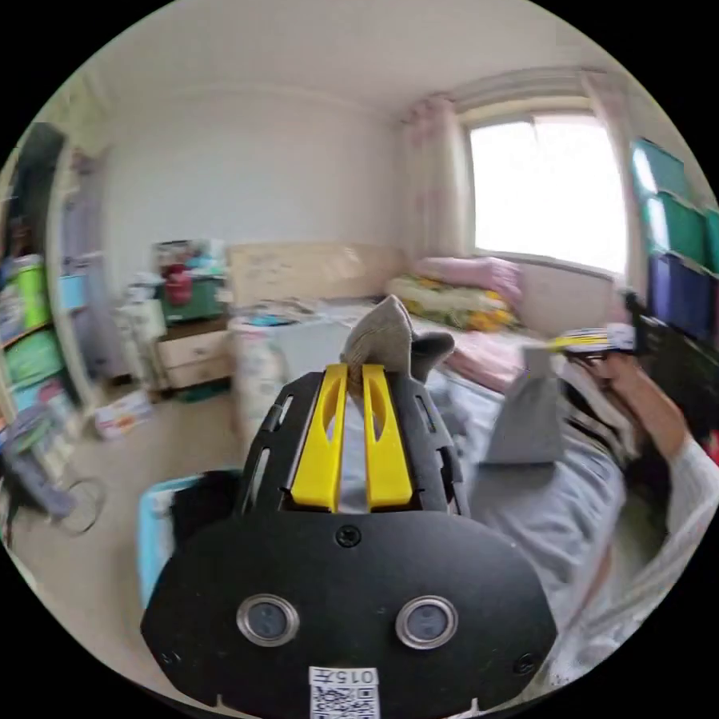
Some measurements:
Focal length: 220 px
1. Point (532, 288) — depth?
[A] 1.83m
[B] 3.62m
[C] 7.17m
A
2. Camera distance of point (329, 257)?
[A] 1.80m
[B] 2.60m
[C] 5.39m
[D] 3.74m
B
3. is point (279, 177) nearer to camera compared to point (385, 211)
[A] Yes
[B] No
A
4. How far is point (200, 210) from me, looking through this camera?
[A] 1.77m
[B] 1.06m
A
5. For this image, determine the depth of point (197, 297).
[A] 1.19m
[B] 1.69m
B
